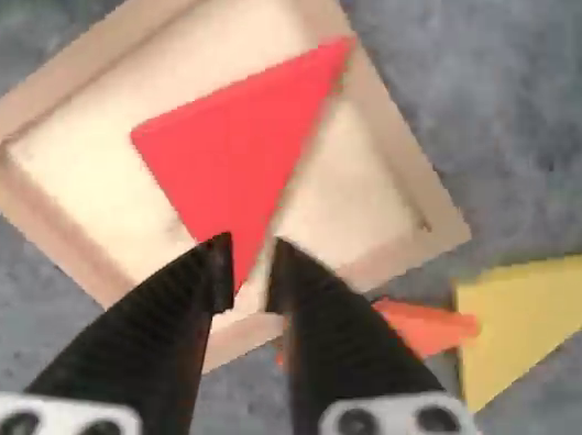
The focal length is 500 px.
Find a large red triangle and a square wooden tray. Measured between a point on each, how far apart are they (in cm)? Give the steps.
Large red triangle: at (219, 154), depth ≈ 15.0 cm
Square wooden tray: at (246, 3), depth ≈ 14.3 cm
Gap in the image plane ≈ 4.4 cm
Depth gap = 15.0 - 14.3 = 0.7 cm
Straight-line distance = √(gap in the image plane² + depth gap²) = √(4.4² + 0.7²) = 4.5 cm
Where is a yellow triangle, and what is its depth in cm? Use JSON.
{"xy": [527, 308], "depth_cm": 18.7}
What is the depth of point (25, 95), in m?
0.149
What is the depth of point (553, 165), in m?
0.171
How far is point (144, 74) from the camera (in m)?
0.151
